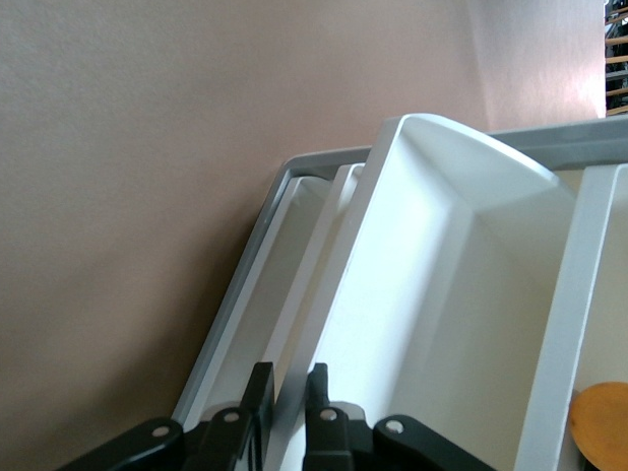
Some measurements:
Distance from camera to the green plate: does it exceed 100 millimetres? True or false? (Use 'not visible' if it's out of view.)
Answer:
not visible
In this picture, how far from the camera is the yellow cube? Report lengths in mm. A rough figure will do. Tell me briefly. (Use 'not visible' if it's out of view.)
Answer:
not visible
Does this frame include the orange disc? True or false?
Answer:
true
Which is farther away in this picture, point 446,214 or point 254,103? Answer in a sentence.
Answer:
Out of point 446,214 and point 254,103, the one further from the camera is point 254,103.
What is the distance between the camera and point 286,106? Report lengths in mm. A rough figure will do. Tell me briefly.
Answer:
The distance from the camera to point 286,106 is 322 millimetres.
